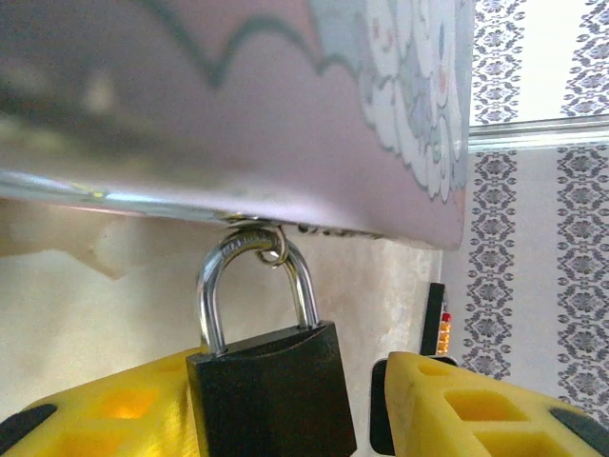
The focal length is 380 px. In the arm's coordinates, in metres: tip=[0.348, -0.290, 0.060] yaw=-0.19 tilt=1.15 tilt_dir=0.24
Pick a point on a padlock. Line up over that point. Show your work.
Padlock: pixel (271, 395)
Where the gripper would land: (169, 339)
Offset right in the picture ≈ -0.022 m (measured in the arm's xy plane; from this camera angle, the point appears right of the landing spot)
Offset up in the picture ≈ 0.005 m (measured in the arm's xy plane; from this camera angle, the point appears below the landing spot)
Picture right, in the arm's axes = (cos(yaw), sin(yaw)) = (cos(-0.19), sin(-0.19)) = (0.982, -0.189)
Picture up, in the arm's axes = (-sin(yaw), cos(yaw)) = (0.189, 0.982)
Move = offset right * picture right + offset up * picture up = -0.022 * (0.982, -0.189) + 0.005 * (0.189, 0.982) = (-0.021, 0.009) m
Goal = tip + move = (0.348, -0.290) + (-0.021, 0.009) = (0.327, -0.281) m
Length of the move = sqrt((-0.021)^2 + 0.009^2) = 0.023 m
Lined up before the move (within 0.02 m)? 0.023 >= 0.02, so no
